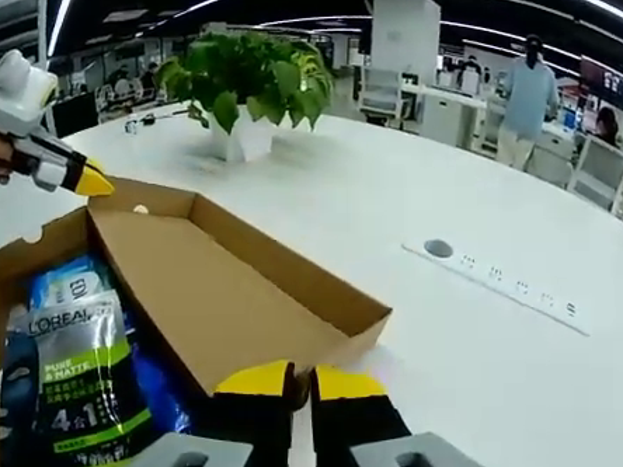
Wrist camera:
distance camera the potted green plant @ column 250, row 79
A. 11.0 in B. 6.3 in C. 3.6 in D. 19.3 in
D
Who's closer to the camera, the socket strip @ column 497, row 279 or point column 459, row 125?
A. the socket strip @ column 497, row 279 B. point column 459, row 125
A
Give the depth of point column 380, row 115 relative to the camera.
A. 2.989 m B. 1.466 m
A
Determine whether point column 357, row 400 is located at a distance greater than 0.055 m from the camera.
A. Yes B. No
A
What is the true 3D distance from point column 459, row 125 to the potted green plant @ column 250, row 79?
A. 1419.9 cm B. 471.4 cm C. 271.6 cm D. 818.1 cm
C
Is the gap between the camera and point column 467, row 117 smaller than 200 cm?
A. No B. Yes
A
